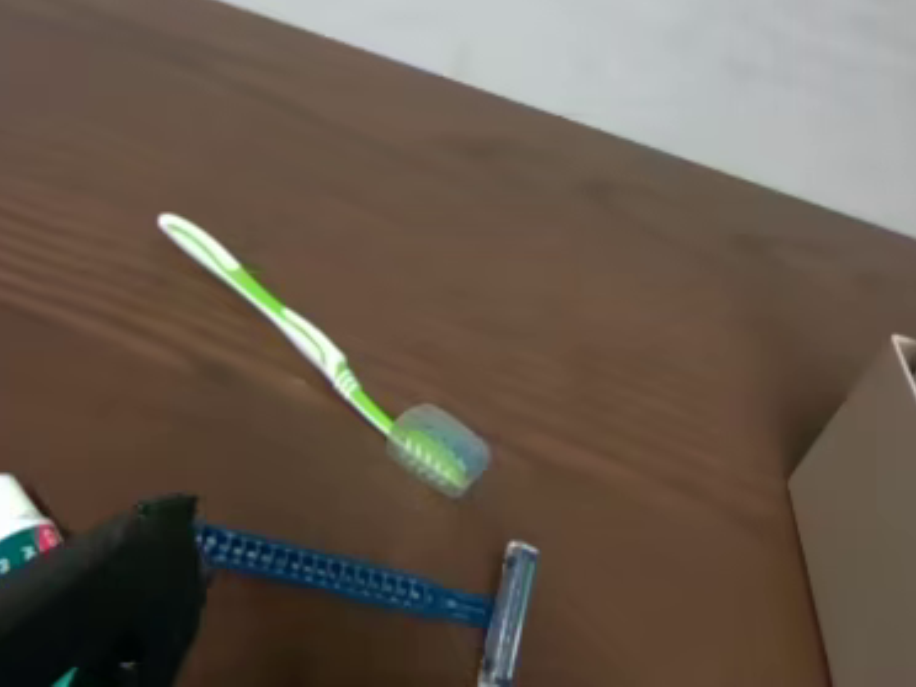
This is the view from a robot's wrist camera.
Input: Which way should I slide the crop box to centre the small bottle seen at (6, 528), right or left? Format: JSON
Output: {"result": "left"}
Input: If you counted objects on each side of the photo's vertical midline, which side's count, right or left, would leave out the small bottle seen at (6, 528)? Format: JSON
Output: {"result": "right"}
